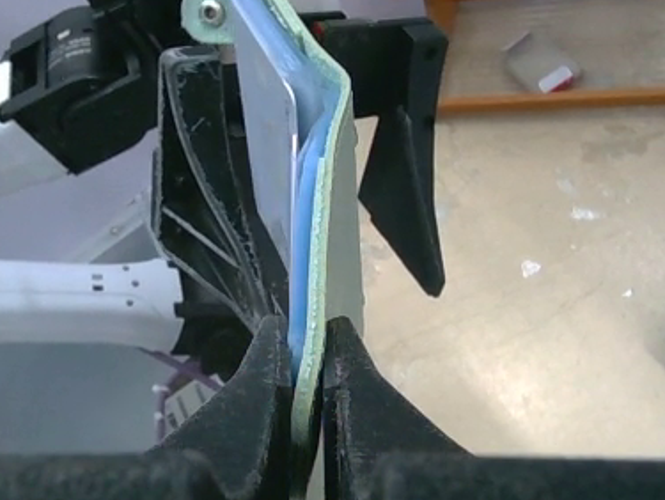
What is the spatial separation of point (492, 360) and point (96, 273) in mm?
337

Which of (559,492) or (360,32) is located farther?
(360,32)

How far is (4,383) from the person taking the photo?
0.803 meters

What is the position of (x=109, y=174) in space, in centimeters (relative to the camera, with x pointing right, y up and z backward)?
(-26.7, 9.0, -82.6)

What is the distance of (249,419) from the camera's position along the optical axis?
0.293ft

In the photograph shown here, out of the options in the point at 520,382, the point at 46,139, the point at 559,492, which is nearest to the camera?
the point at 559,492

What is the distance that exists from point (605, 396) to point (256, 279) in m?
0.378

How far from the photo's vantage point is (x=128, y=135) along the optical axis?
1.235 feet

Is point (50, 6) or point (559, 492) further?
point (50, 6)

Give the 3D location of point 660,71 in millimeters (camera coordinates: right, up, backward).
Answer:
(316, 171, -676)

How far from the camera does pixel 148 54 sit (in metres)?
0.349

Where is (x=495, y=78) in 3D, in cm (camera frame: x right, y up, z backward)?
(17.4, 18.2, -74.8)

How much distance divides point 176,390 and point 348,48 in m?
0.484

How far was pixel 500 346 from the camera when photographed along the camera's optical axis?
60.6 cm

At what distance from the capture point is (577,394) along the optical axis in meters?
0.562

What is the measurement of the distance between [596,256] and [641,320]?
6.9 centimetres

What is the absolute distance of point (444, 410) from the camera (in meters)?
0.593

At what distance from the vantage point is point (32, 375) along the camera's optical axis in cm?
79.2

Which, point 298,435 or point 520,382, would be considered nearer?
point 298,435

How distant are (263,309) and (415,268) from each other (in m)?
0.091

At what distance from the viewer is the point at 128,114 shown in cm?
36.4

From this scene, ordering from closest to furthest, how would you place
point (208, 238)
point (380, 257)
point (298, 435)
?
point (298, 435) → point (208, 238) → point (380, 257)

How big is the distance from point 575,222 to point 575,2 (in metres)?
0.273
